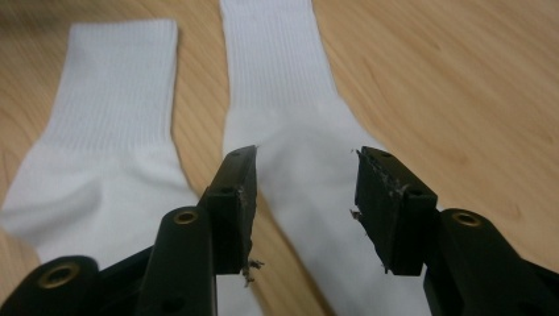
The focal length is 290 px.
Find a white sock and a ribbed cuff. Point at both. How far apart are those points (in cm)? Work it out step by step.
White sock: at (290, 116), depth ≈ 18.8 cm
Ribbed cuff: at (111, 109), depth ≈ 17.6 cm
Offset across the image ≈ 11.1 cm
Depth offset = 18.8 - 17.6 = 1.2 cm
Distance = √(offset across the image² + depth offset²) = √(11.1² + 1.2²) = 11.2 cm
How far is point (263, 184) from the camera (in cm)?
16.8
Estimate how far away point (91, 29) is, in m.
0.203
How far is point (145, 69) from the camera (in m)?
0.190
